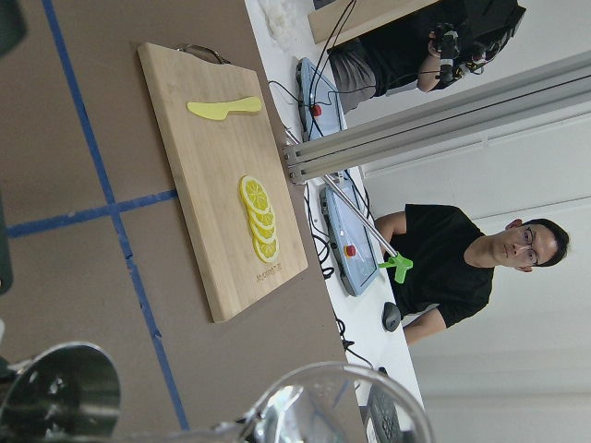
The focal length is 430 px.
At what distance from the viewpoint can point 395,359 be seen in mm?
1344

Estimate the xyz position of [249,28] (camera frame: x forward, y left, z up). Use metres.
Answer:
(0.731, 0.080, 0.329)

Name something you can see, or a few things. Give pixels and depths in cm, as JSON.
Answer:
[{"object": "jigger", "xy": [60, 391], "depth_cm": 19.7}]

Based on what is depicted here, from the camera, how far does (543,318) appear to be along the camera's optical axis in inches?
97.05

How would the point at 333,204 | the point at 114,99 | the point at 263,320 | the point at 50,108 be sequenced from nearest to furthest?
the point at 50,108 → the point at 114,99 → the point at 263,320 → the point at 333,204

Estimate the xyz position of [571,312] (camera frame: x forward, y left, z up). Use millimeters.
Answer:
(2398, -1547, -521)

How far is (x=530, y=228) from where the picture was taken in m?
1.574

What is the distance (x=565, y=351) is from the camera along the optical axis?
96.38 inches

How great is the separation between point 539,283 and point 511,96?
2.226m

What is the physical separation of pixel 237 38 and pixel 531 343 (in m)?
2.570

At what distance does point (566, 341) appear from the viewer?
7.989 feet

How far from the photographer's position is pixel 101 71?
43.3 cm

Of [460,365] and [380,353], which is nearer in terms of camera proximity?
[380,353]

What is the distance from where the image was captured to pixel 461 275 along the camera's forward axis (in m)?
1.694

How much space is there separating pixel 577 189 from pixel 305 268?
2.127 metres

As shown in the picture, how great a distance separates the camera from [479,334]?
2.637m

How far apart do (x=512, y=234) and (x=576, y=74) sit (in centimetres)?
117.9

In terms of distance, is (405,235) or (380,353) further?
(405,235)
